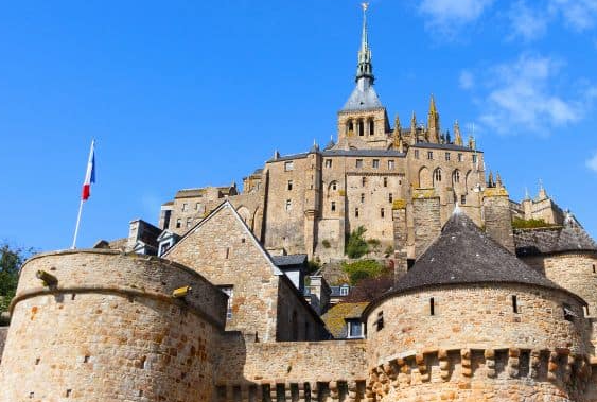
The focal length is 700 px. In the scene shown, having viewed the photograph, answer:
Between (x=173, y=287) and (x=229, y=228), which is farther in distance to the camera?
(x=229, y=228)

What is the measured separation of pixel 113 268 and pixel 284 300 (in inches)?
304

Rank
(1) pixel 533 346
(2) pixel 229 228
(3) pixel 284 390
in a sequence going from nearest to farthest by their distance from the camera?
1. (1) pixel 533 346
2. (3) pixel 284 390
3. (2) pixel 229 228

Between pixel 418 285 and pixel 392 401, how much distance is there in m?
3.07

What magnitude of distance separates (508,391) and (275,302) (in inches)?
352

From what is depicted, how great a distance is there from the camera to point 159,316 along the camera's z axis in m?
18.6

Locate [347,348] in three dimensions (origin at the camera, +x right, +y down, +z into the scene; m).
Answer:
(1.43, 4.32, 20.40)

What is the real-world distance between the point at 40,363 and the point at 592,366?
14340 millimetres

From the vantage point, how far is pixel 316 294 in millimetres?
39835

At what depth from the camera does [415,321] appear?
18.0 metres

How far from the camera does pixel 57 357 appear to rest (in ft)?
56.6

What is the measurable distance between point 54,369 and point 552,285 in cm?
1282

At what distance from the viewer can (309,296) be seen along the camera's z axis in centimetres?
3868

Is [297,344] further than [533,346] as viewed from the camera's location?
Yes

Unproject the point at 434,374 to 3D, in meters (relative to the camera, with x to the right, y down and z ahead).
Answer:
(3.37, 4.32, 17.27)

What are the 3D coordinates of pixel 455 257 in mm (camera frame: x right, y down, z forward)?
(4293, 1540, 19103)

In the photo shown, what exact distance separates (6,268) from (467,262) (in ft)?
158

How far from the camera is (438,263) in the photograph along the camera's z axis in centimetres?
1897

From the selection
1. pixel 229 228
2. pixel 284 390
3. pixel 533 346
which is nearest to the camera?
pixel 533 346

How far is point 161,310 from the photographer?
18.7 m

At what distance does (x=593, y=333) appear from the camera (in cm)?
1905

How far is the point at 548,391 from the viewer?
17.1 meters
